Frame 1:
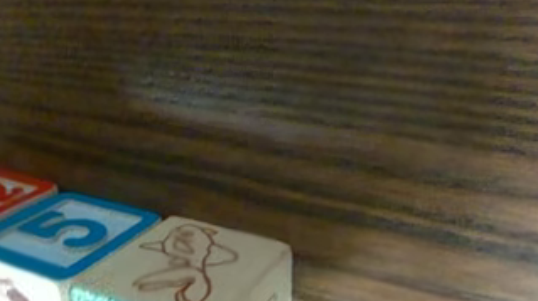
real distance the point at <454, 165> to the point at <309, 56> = 1 inch.
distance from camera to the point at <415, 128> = 3 inches.
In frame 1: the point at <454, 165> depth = 3 inches.
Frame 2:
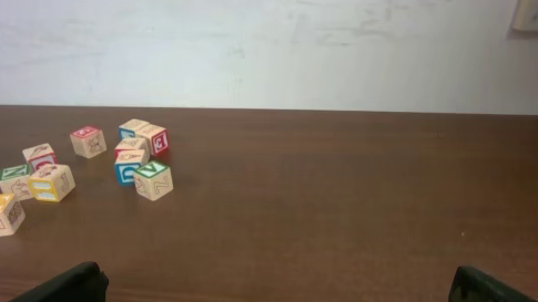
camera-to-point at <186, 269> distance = 13 inches.
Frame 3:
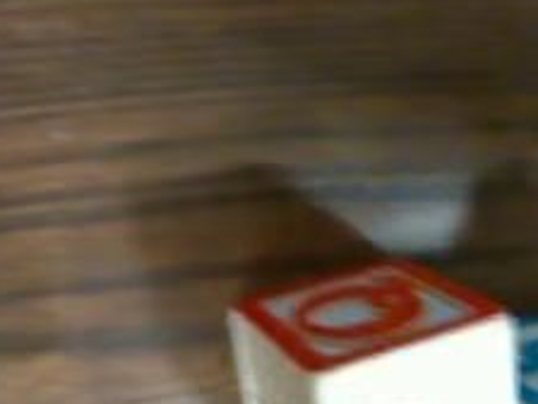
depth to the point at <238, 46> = 4 inches.
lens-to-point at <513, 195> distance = 5 inches.
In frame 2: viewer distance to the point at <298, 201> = 16 inches.
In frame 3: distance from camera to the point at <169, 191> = 4 inches.
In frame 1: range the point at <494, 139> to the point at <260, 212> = 2 inches.
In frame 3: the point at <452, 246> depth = 5 inches.
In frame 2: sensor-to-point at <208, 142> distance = 21 inches.
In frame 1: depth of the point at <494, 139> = 3 inches.
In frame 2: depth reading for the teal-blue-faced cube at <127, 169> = 17 inches.
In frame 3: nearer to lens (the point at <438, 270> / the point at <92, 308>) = The point at <92, 308>.
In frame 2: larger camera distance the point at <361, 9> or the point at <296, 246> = The point at <361, 9>.
